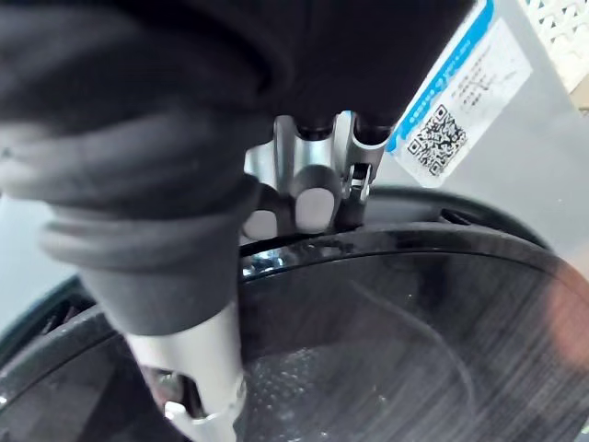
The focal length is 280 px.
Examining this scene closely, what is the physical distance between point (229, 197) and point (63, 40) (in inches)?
1.36

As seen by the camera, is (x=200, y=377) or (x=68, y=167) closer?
(x=68, y=167)

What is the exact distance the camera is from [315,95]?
65mm

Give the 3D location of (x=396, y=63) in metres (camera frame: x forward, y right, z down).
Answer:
(0.060, 0.023, -0.036)

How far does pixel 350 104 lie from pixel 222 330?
6.8 cm

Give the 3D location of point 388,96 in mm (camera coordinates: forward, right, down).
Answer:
(70, 26, -34)

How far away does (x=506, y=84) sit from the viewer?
173mm

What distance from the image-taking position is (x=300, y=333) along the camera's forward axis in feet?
0.390

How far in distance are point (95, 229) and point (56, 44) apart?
3.0cm

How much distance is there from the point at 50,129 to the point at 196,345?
0.177 ft

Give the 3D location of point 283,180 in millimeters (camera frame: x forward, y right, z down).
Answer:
(100, -1, -19)

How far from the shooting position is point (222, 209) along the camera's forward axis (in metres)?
0.060

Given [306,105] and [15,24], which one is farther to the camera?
[306,105]

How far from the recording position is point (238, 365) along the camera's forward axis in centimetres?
8.6

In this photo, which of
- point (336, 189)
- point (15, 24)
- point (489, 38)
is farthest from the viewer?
point (489, 38)

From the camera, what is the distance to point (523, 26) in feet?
0.518

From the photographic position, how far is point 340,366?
0.435 feet

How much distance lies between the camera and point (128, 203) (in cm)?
5.0

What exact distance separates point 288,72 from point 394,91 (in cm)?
3.2

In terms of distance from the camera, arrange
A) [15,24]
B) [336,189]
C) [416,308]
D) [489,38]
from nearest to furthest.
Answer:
[15,24]
[336,189]
[416,308]
[489,38]

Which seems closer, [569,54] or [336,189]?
[336,189]

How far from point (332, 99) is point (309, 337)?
0.094m

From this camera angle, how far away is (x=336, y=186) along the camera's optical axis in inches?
3.78
